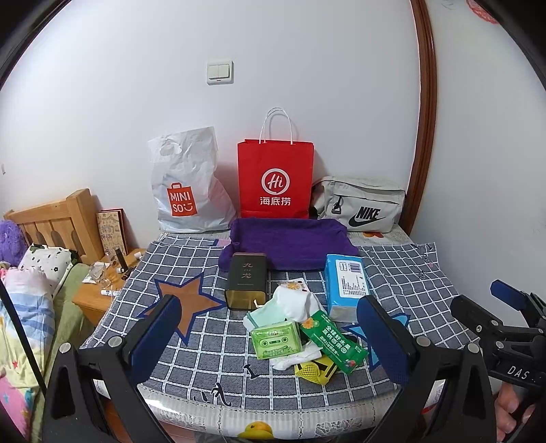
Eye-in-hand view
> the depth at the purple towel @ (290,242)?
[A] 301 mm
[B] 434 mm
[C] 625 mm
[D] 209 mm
[C]
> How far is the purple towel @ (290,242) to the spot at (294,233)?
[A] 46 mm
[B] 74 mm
[A]
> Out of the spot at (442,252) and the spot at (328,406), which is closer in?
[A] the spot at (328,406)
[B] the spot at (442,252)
[A]
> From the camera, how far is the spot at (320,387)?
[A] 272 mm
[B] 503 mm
[A]
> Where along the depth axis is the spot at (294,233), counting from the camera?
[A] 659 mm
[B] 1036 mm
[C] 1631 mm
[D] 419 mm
[A]
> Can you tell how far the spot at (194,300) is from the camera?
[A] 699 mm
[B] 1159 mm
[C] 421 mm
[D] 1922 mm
[C]
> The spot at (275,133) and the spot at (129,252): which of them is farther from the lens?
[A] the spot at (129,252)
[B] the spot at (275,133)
[A]
